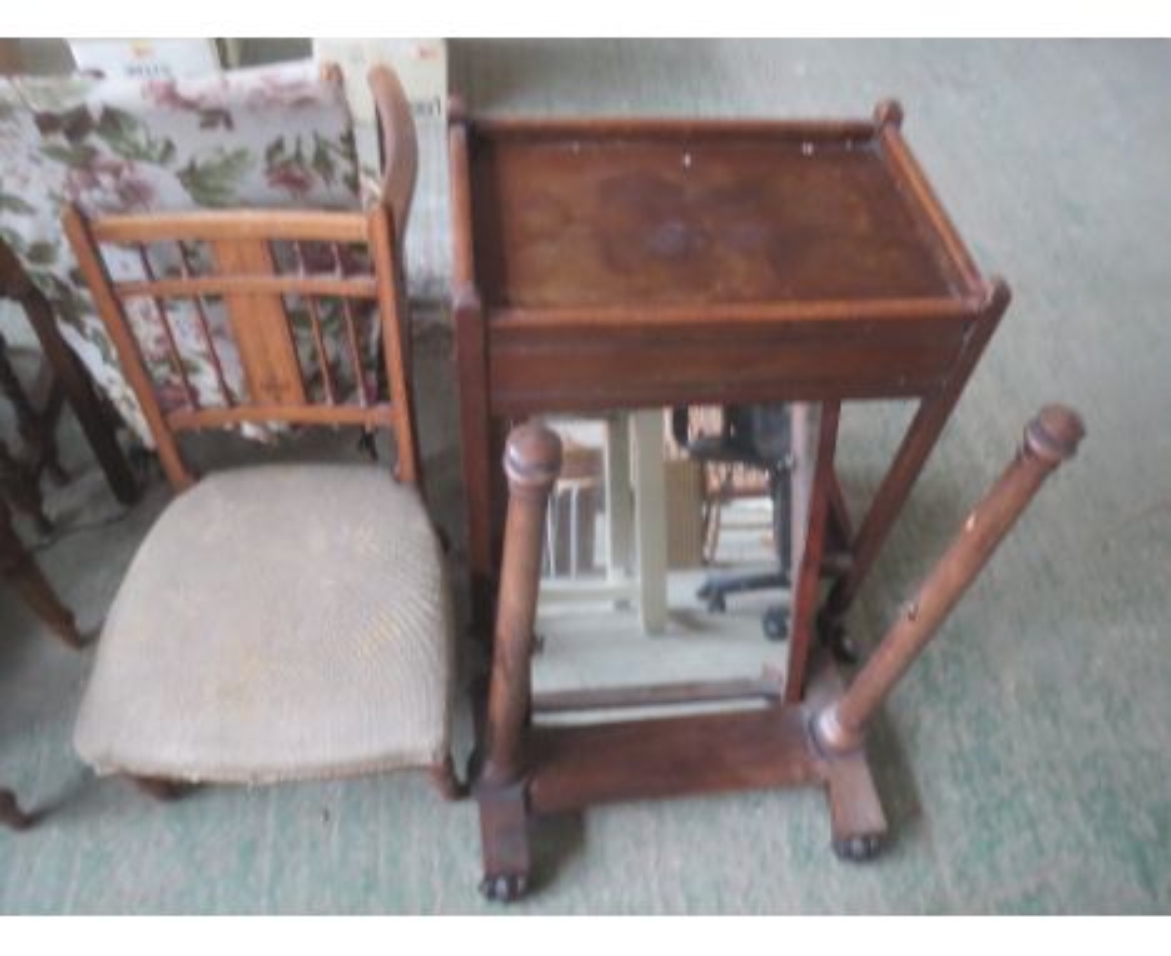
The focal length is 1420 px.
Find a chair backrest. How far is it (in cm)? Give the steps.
Position in the image: (253, 311)
Endpoints: (83, 276), (401, 354)
Size in pixels = √((401 - 83)² + (354 - 276)²) = 327 px
Actual size ≈ 37.4 cm
Distance = focal length × actual size / size in pixels = 1420 × 37.4 / 327 = 162.4 cm
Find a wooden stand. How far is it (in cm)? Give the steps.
Position in the image: (716, 737)
Endpoints: (476, 787), (1082, 431)
Size in pixels = √((1082 - 476)² + (787 - 431)²) = 703 px
Actual size ≈ 88.0 cm
Distance = focal length × actual size / size in pixels = 1420 × 88.0 / 703 = 177.8 cm
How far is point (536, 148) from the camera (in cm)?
161.2
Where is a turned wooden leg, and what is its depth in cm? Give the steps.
Position in the image: (516, 661)
Endpoints: (496, 897), (531, 426)
Size in pixels = √((531 - 496)² + (897 - 426)²) = 472 px
Actual size ≈ 51.0 cm
Distance = focal length × actual size / size in pixels = 1420 × 51.0 / 472 = 153.4 cm
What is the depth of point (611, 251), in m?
1.50
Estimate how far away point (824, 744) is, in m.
1.81
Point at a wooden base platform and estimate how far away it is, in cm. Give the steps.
Position in the image: (676, 772)
Endpoints: (476, 797), (861, 752)
Size in pixels = √((861 - 476)² + (797 - 752)²) = 388 px
Actual size ≈ 49.3 cm
Distance = focal length × actual size / size in pixels = 1420 × 49.3 / 388 = 180.4 cm
